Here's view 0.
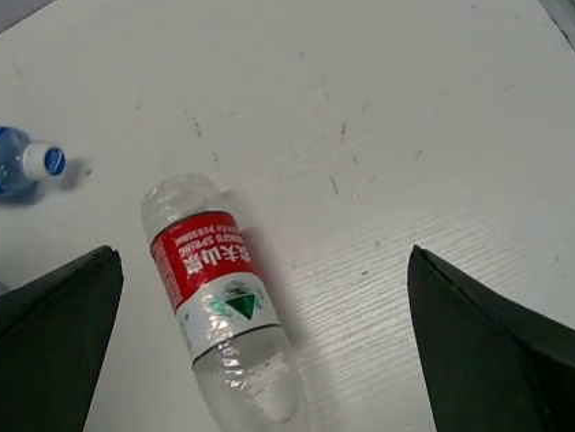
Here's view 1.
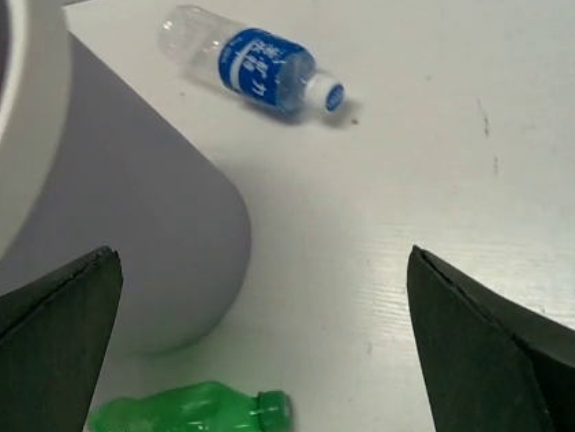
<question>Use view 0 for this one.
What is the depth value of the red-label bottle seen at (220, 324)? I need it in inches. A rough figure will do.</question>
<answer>Looks like 13 inches.</answer>
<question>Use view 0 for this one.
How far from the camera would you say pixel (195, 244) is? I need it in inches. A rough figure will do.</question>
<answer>Maybe 14 inches.</answer>
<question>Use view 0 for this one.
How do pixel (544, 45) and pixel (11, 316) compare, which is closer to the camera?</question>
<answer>The closer one is pixel (11, 316).</answer>
